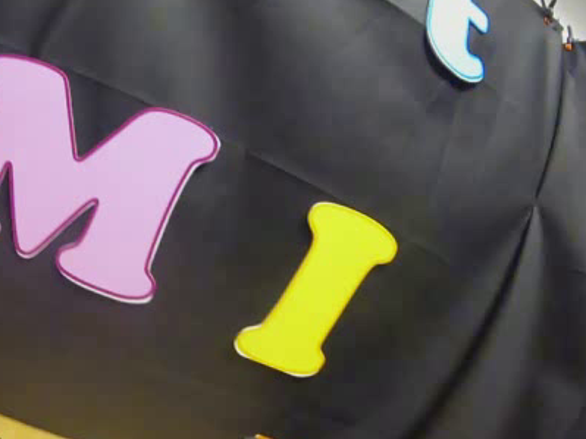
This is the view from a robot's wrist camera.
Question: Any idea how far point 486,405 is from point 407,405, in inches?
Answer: Approximately 6.3 inches.

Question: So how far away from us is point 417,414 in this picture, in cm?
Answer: Approximately 83.8 centimeters.

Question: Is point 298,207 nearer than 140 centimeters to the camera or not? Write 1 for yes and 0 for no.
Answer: 1

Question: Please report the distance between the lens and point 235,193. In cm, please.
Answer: Approximately 66.6 centimeters.

